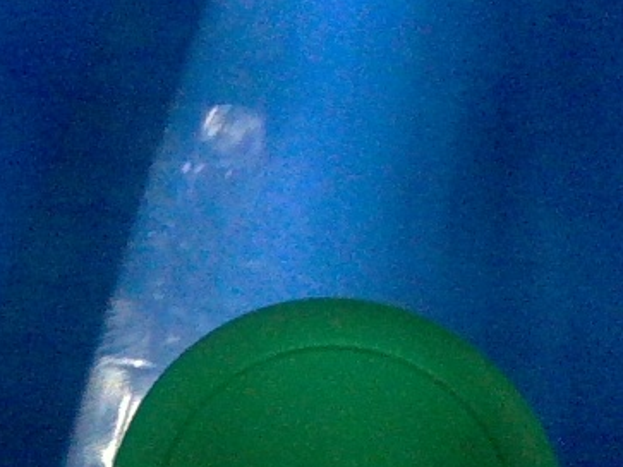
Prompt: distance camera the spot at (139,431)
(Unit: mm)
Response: It's 66 mm away.

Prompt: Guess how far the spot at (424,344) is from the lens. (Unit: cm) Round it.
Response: Roughly 7 cm.

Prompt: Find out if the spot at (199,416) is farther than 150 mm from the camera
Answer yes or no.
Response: No.

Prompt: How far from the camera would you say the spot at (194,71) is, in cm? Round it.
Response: Roughly 30 cm.

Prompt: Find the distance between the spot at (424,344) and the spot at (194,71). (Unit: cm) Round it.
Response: Somewhere around 25 cm.

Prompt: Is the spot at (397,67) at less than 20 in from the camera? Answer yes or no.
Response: Yes.

